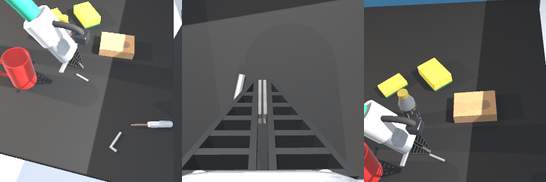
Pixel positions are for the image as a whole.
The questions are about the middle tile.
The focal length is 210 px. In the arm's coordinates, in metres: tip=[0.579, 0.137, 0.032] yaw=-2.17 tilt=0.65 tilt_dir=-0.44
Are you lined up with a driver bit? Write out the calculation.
Driver bit: pixel (239, 85)
Where the gripper would land, going straight down: (274, 82)
Error right in the image ~ -0.037 m
Error up in the image ~ -0.004 m
Image right, in the arm's axes = (cos(yaw), sin(yaw)) = (cos(-2.17), sin(-2.17)) = (-0.564, -0.826)
Image up, in the arm's axes = (-sin(yaw), cos(yaw)) = (0.826, -0.564)
Move = error right * image right + error up * image up = -0.037 * (-0.564, -0.826) + (-0.004) * (0.826, -0.564) = (0.018, 0.033) m
New position = tip + move = (0.579, 0.137) + (0.018, 0.033) = (0.597, 0.170) m
Length of the move = sqrt(0.018**2 + 0.033**2) = 0.038 m
Lined up (within 0.02 m)? 0.038 >= 0.02, so no
